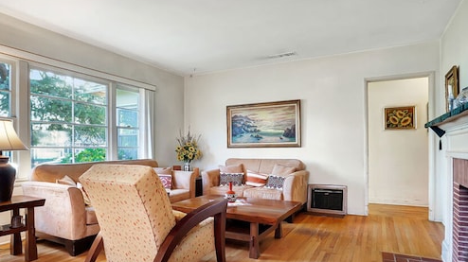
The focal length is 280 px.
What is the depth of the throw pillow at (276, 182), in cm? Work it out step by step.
Edges: (267, 180), (283, 184)
Physical size ≈ 26.7 cm
Size in the image = √((283 − 267)² + (184 − 180)²) = 16 px
Distance from the camera = focal length × physical size / size in the image = 280 × 26.7 / 16 = 467.2 cm
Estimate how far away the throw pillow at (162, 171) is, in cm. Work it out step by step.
Edges: (153, 169), (172, 169)
Physical size ≈ 29.7 cm
Size in the image = 172 − 153 = 19 px
Distance from the camera = focal length × physical size / size in the image = 280 × 29.7 / 19 = 437.7 cm
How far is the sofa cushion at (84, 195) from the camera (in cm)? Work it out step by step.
Edges: (77, 182), (89, 205)
Physical size ≈ 28.7 cm
Size in the image = √((89 − 77)² + (205 − 182)²) = 26 px
Distance from the camera = focal length × physical size / size in the image = 280 × 28.7 / 26 = 309.1 cm
